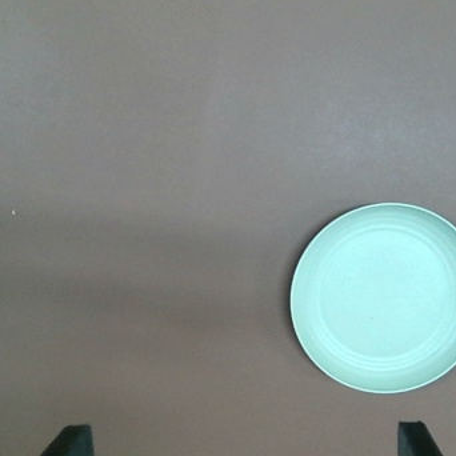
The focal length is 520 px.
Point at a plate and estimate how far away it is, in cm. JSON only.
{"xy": [388, 283], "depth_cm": 60.7}
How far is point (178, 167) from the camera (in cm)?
59.4
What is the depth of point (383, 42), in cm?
57.3
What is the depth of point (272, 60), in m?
0.577
